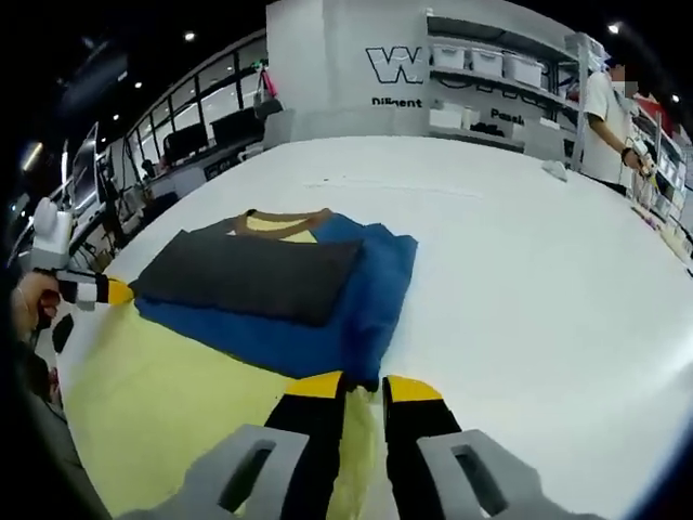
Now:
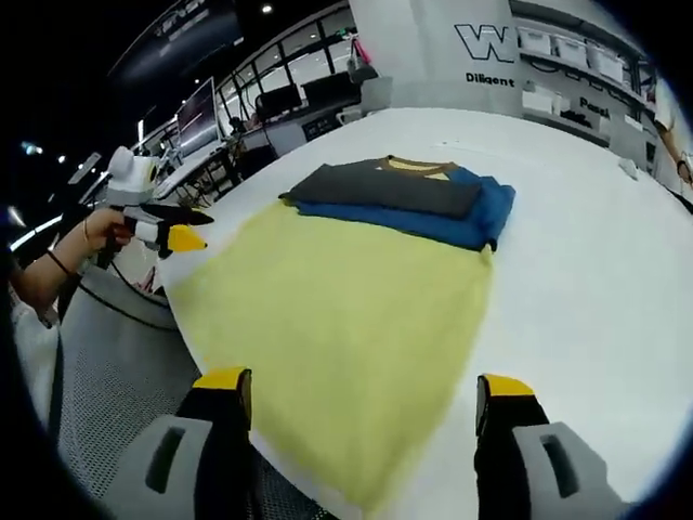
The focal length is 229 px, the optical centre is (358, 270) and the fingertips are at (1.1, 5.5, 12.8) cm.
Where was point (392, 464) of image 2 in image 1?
out of view
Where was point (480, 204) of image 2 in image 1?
[358, 278]
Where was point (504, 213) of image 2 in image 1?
[397, 300]
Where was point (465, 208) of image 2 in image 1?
[330, 293]
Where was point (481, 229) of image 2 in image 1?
[355, 342]
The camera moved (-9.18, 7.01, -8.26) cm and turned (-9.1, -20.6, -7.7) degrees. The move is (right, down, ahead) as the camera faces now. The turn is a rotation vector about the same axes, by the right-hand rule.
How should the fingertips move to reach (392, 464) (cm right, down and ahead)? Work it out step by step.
Same point in image 1: out of view, so can't triangulate
Depth ~ 10.6 cm
Right of the camera ~ 2.2 cm
Down from the camera ~ 12.3 cm
Offset = (right, down, depth) - fingertips = (2.2, 12.3, 10.6) - (1.1, 5.5, 12.8) = (1.1, 6.8, -2.2) cm
Would closing now pinch that exact spot? no
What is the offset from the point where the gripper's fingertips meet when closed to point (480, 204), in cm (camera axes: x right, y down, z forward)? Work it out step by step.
Same point in image 1: (358, 278)
Lens distortion: too large to triangulate
Depth ~ 25.0 cm
Right of the camera ~ 15.2 cm
Down from the camera ~ -8.4 cm
Offset = (right, down, depth) - fingertips = (15.2, -8.4, 25.0) - (1.1, 5.5, 12.8) = (14.1, -13.9, 12.2) cm
Would closing now pinch that exact spot? no
